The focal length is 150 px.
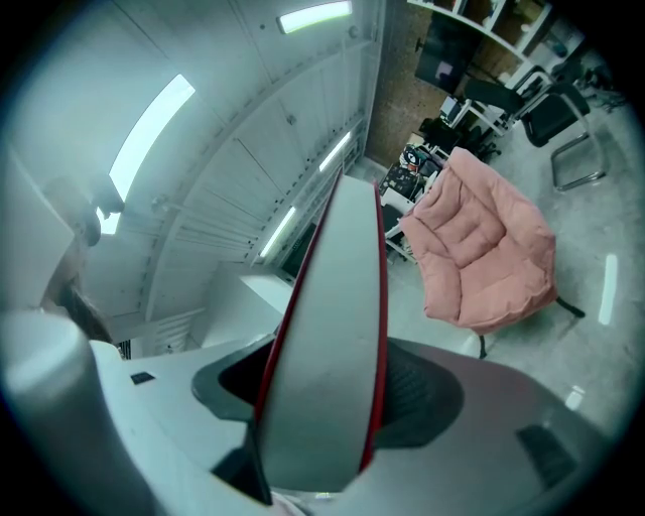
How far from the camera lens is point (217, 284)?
241.4 cm

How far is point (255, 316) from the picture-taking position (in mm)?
2303

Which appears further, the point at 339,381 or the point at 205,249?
the point at 205,249

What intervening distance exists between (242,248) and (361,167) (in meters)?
4.39

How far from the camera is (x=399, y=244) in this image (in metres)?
2.38

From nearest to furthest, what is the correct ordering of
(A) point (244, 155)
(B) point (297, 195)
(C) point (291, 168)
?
(A) point (244, 155) → (C) point (291, 168) → (B) point (297, 195)

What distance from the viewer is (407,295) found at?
2001 millimetres

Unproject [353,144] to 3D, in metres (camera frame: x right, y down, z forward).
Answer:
(0.898, -3.444, 3.796)

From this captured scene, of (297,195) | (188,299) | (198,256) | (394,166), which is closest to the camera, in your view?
(394,166)

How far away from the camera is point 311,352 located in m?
0.07

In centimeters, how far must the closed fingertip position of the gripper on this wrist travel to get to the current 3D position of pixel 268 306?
245.6

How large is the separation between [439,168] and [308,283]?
237.1 centimetres

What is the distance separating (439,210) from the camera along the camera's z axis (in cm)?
74.4

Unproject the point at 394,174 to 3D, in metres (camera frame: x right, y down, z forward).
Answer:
(0.694, -0.837, 1.276)

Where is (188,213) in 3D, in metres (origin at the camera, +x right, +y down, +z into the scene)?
(-1.587, -0.573, 1.418)

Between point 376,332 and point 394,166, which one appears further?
point 394,166

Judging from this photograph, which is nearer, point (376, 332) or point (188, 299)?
point (376, 332)

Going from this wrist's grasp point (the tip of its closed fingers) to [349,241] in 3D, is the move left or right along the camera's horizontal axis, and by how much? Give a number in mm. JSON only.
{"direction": "right", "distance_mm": 25}

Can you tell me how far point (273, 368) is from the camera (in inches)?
2.46

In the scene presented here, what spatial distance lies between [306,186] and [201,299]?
10.446 ft

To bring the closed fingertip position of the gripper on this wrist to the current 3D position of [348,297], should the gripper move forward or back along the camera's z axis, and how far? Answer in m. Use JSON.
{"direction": "back", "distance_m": 0.021}

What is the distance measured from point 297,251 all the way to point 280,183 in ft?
7.93

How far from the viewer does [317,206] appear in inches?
181.80

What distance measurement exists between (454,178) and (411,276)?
1.87 meters

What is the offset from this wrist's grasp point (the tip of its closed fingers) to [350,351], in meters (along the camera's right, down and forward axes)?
(0.021, -0.008, -0.037)

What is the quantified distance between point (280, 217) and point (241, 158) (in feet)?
5.06

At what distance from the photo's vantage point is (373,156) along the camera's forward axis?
4.27 metres
